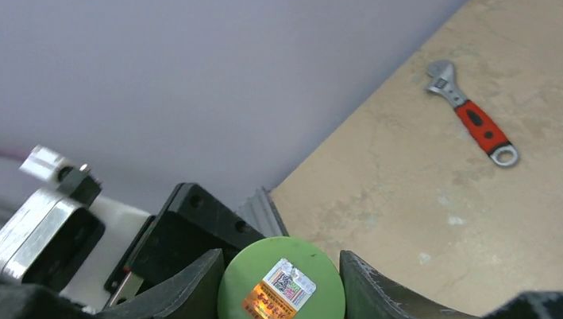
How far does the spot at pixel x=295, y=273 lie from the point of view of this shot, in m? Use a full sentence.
The depth of the spot at pixel x=295, y=273 is 0.120 m.

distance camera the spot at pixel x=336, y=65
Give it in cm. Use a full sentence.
The distance between the lens and the spot at pixel x=336, y=65 is 68.6 cm.

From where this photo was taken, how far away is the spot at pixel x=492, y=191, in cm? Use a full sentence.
The camera is separated from the spot at pixel x=492, y=191 by 47.0 cm.

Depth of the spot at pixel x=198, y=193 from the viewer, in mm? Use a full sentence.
The estimated depth of the spot at pixel x=198, y=193 from the camera is 211 mm.

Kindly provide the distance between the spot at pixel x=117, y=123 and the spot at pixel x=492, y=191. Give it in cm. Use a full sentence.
Going straight from the spot at pixel x=117, y=123 to the spot at pixel x=492, y=191 covers 61.6 cm.

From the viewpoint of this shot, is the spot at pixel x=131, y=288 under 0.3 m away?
yes

